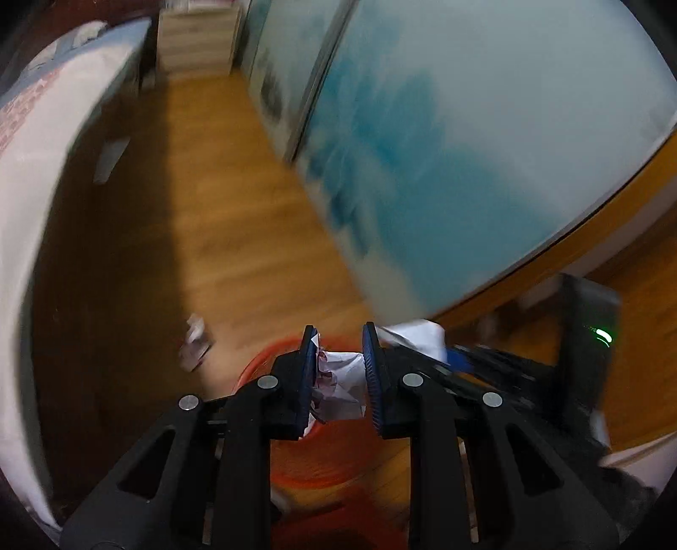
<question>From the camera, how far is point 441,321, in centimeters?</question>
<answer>55.3 cm</answer>
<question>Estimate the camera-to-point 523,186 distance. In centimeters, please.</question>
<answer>31.9 cm</answer>
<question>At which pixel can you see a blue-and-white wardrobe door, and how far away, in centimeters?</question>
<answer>466,148, 38.4 cm</answer>
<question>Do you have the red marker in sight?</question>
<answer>no</answer>
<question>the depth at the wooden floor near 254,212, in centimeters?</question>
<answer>80.9 cm</answer>
